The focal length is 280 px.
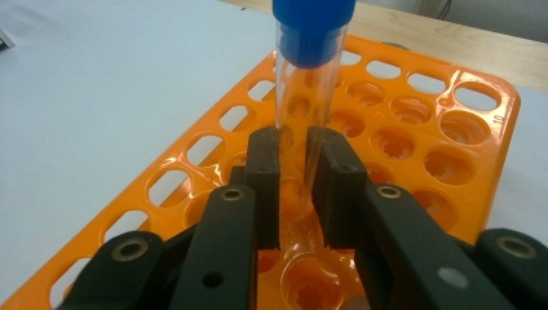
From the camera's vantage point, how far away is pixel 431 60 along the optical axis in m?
0.150

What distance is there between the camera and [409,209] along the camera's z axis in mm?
67

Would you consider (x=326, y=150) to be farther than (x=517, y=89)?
No

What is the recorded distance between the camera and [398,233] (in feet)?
0.194

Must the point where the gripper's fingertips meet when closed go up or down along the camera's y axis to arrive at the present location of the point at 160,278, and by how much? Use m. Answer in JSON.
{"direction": "down", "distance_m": 0.019}

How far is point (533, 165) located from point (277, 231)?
0.171m

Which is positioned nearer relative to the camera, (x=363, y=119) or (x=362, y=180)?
(x=362, y=180)

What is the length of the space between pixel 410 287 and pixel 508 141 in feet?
0.334

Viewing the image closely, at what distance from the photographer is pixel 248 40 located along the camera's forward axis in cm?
25.9

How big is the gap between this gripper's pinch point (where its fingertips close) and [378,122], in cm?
4.7

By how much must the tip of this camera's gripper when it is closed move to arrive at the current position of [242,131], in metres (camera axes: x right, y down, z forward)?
(-0.023, -0.018, 0.019)

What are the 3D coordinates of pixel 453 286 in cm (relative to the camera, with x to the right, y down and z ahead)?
(3.0, 2.2, 4.7)

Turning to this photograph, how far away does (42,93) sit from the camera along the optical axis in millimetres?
239

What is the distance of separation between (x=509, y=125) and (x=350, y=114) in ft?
0.219

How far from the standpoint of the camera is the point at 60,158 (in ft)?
0.639

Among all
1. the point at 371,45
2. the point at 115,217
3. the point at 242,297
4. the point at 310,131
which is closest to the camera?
the point at 242,297

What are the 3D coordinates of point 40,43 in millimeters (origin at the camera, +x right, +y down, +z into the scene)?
(-240, -115, 288)

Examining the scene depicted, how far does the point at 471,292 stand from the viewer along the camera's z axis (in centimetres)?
4.6

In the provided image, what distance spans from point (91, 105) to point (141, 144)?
0.070 meters

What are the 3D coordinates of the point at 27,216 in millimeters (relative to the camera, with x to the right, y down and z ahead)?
(-149, 37, 169)

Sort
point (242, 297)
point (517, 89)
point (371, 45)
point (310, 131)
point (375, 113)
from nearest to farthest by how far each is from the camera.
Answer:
point (242, 297) < point (310, 131) < point (375, 113) < point (371, 45) < point (517, 89)

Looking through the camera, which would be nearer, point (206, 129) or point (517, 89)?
point (206, 129)

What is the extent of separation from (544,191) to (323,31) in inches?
6.96

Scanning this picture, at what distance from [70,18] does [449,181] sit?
397 millimetres

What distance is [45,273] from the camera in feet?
0.325

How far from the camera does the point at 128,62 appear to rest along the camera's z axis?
0.255 meters

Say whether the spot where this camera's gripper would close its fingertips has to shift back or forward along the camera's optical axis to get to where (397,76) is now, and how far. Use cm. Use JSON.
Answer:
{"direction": "forward", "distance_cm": 3.5}
